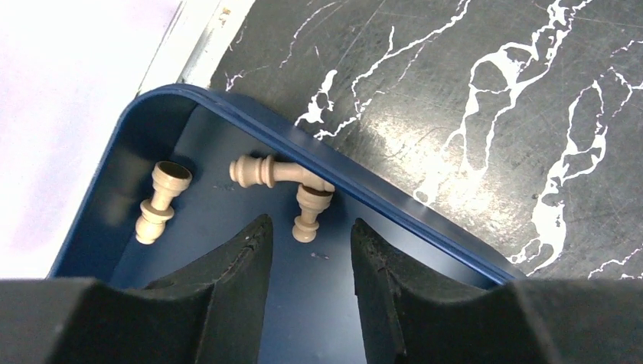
[request] Estimate the camera's range to point (390, 338). (Unit: cm) Number only.
[reply] 7.2
[request] Depth estimate for point (207, 335), please. (Unit: cm) Number only.
[reply] 6.0
[request] Point (206, 293) and point (122, 233): which is further from the camera?
[reply] point (122, 233)
